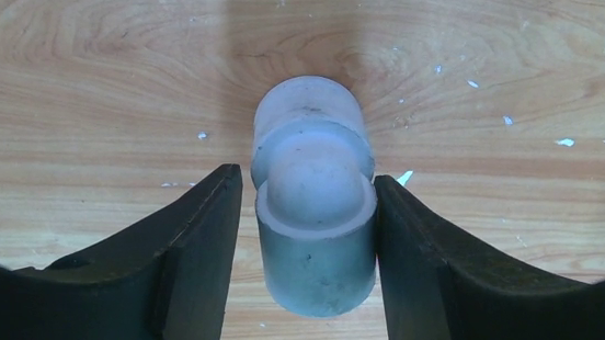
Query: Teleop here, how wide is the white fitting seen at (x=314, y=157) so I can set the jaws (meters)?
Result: ~0.030 m.
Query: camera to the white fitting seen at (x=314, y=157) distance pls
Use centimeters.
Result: ~11.9 cm.
